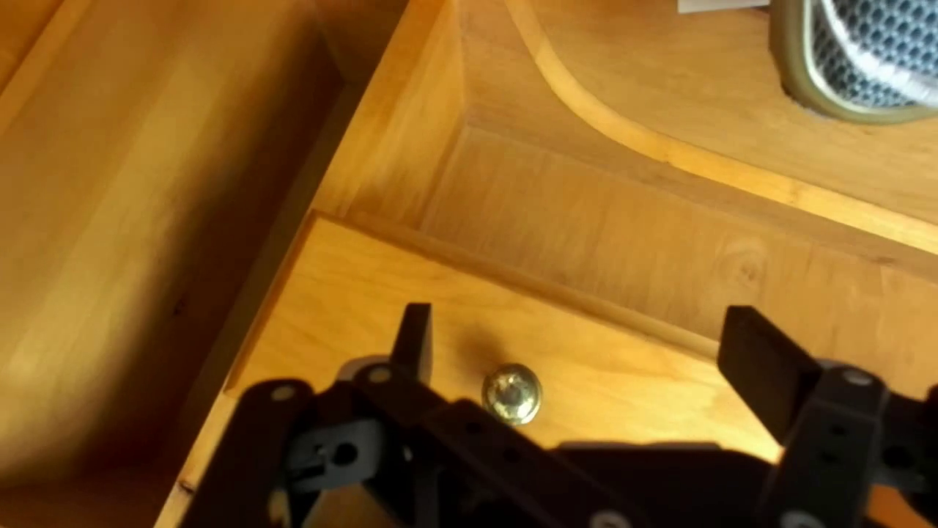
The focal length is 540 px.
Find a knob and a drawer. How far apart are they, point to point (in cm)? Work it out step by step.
Knob: pixel (512, 394), depth ≈ 18.8 cm
Drawer: pixel (557, 345), depth ≈ 20.8 cm
Gap across the image ≈ 2.4 cm
Depth gap = 20.8 - 18.8 = 2.0 cm
Straight-line distance = sqrt(gap across the image^2 + depth gap^2) = sqrt(2.4^2 + 2.0^2) = 3.1 cm
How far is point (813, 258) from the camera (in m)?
0.375
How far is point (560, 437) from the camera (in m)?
0.200
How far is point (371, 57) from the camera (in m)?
0.374
